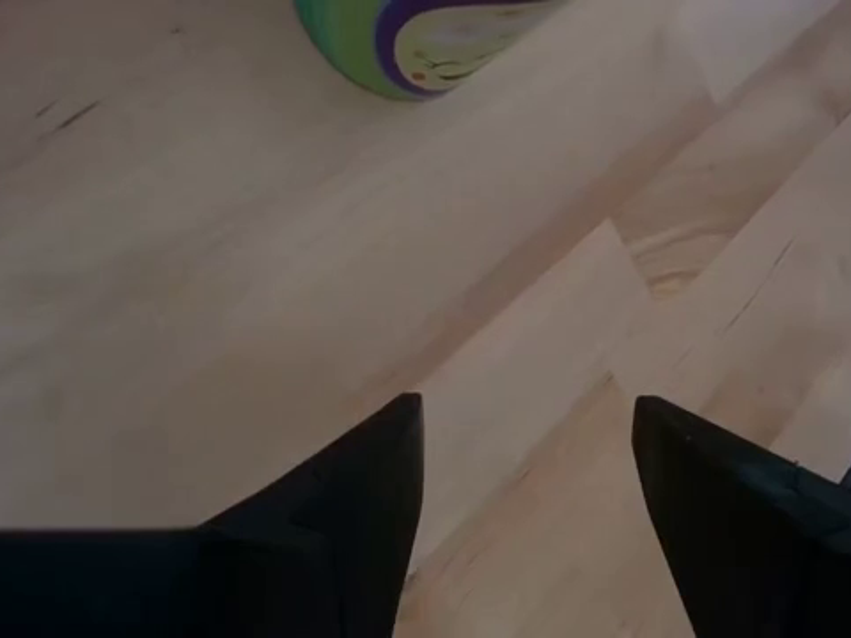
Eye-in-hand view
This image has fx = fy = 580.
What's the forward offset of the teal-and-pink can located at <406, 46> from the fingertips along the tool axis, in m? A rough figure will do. 0.06 m
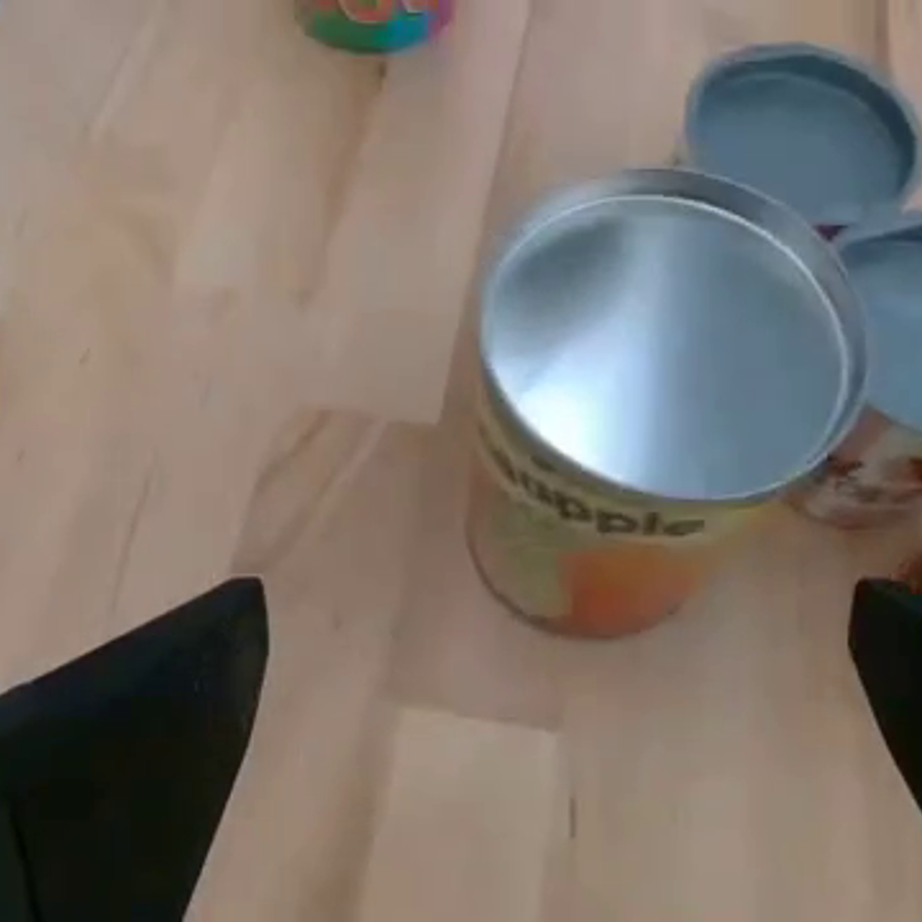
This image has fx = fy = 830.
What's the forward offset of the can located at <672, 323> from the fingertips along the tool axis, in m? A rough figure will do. 0.05 m
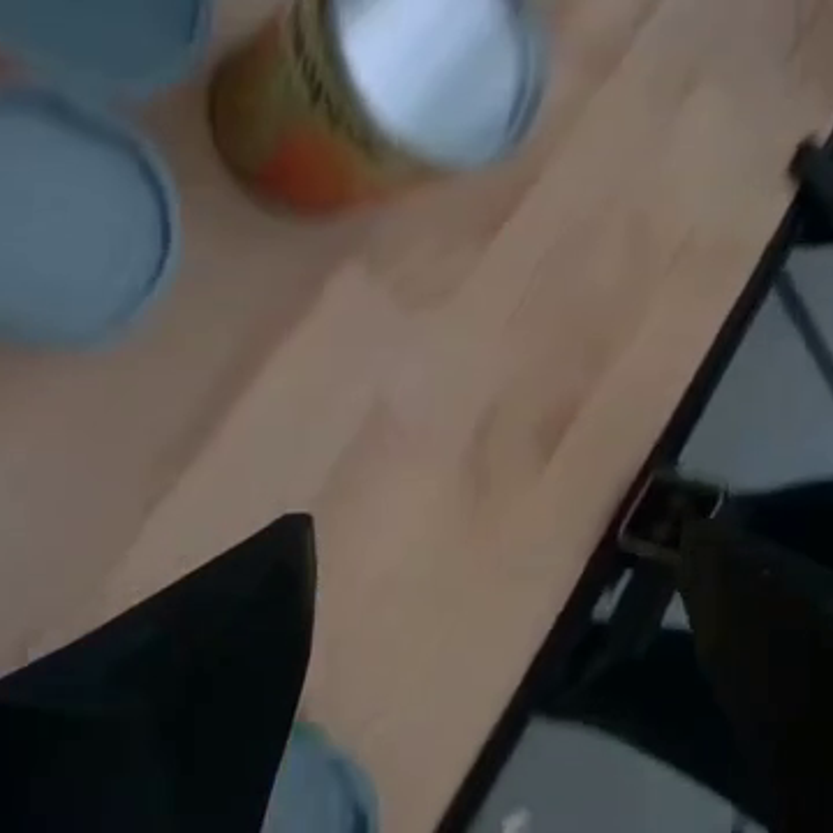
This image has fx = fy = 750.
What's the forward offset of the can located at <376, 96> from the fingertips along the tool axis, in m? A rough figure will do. 0.11 m
